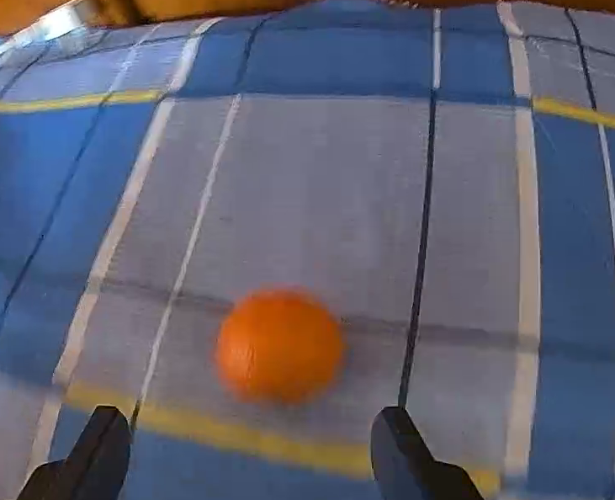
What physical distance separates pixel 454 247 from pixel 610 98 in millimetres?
116

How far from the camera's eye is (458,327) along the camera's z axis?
0.173 meters

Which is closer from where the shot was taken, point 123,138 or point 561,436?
point 561,436

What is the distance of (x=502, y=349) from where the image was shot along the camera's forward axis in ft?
0.546

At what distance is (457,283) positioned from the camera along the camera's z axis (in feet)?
0.594

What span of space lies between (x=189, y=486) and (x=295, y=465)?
0.125ft

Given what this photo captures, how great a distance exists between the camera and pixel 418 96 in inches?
8.82

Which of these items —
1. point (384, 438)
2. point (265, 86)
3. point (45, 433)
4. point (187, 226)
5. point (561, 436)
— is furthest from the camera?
point (265, 86)

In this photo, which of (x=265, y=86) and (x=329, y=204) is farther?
(x=265, y=86)

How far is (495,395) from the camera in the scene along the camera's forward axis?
160mm

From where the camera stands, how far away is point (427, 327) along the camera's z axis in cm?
17.6

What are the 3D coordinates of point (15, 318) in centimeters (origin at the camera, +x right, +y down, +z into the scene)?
(-12.9, 3.0, 20.3)

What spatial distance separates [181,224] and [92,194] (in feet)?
0.182

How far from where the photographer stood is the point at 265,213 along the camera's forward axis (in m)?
0.210

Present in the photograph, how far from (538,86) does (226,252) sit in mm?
160

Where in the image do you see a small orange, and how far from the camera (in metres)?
[279, 344], 0.151 metres

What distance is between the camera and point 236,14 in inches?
12.03

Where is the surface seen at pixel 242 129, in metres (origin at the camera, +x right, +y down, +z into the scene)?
(-0.029, -0.056, 0.234)
